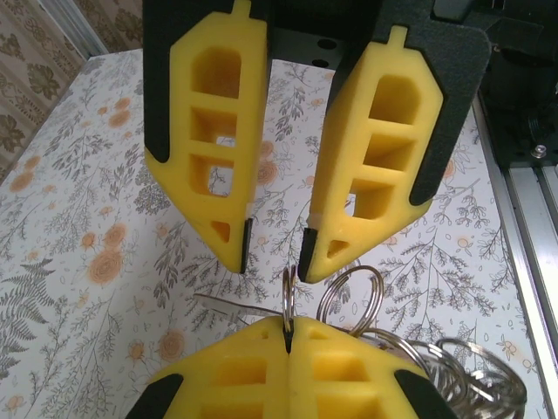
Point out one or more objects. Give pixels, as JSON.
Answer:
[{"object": "keyring", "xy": [288, 298]}]

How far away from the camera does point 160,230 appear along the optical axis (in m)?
0.42

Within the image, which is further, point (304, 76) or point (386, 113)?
point (304, 76)

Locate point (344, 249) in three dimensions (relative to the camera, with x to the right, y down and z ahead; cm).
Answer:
(1.7, 1.0, 9.0)

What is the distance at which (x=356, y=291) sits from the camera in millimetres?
321

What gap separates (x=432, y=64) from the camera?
74 millimetres

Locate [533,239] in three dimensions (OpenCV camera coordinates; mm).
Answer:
(232, 27, 310)

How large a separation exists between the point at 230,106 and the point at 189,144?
1.3 centimetres

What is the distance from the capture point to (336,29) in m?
0.10

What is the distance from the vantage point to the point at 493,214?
13.03 inches

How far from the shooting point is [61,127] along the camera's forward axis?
599 millimetres

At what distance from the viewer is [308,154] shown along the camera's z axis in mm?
430

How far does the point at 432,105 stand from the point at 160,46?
6.2cm

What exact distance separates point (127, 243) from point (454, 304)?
1.196 ft

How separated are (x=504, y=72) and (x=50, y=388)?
0.56 m

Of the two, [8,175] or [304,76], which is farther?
[8,175]

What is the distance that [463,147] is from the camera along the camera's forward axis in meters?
0.38
